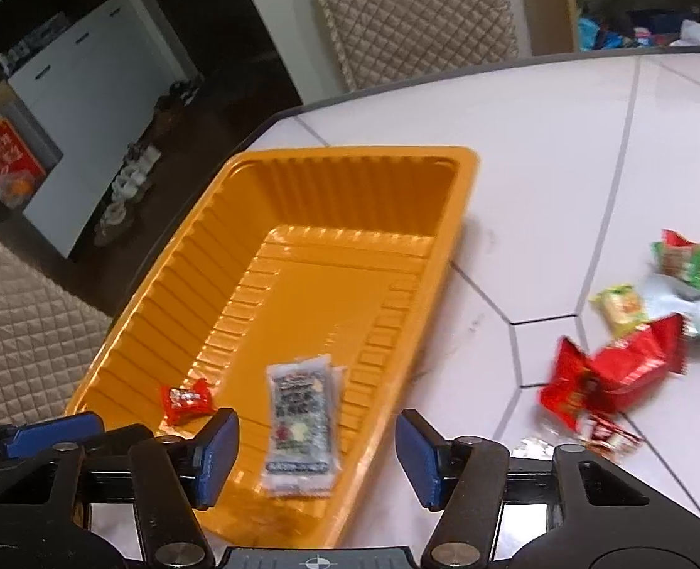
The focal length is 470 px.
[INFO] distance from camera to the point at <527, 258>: 32 centimetres
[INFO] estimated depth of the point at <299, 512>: 25 centimetres
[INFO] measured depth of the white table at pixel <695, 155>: 32 centimetres
